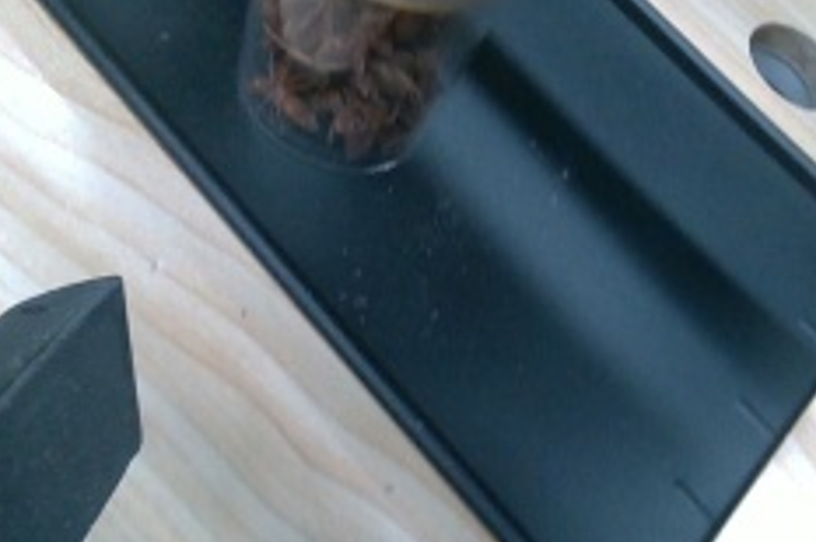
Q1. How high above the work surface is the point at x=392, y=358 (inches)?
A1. 0.6 inches

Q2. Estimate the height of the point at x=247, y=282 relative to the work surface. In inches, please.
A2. 0.0 inches

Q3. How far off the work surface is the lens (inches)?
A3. 8.3 inches

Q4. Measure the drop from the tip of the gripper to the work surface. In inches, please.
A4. 4.5 inches

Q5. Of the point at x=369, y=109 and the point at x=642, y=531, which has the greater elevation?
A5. The point at x=369, y=109

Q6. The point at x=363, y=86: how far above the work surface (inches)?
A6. 2.0 inches

